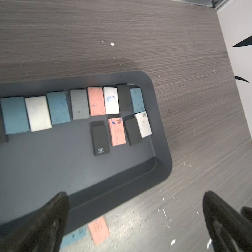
1. Is the gripper going to be short of the storage box at x=37, y=166 even after moving 4.2 cm in the direction it points?
yes
2. Compared with the jaws, is the storage box at x=37, y=166 on the left or the right?
left
